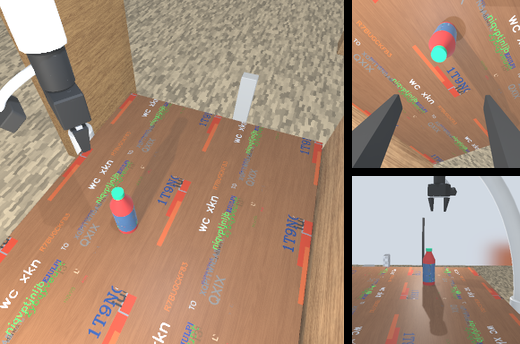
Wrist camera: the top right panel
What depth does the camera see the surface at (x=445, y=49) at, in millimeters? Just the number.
274

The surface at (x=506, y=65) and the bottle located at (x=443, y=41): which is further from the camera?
surface at (x=506, y=65)

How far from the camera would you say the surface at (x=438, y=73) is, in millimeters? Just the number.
500

